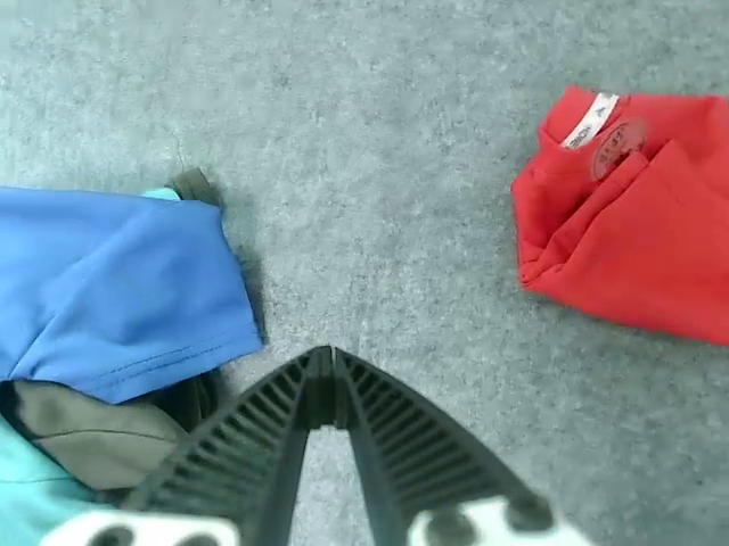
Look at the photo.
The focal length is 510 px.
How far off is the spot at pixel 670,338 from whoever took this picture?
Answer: 0.274 m
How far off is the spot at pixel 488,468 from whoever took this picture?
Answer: 0.087 m
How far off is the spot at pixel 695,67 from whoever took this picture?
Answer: 0.289 m
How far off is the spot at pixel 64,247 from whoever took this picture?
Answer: 0.270 m
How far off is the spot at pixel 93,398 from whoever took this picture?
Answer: 0.250 m
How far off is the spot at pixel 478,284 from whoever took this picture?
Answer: 0.292 m
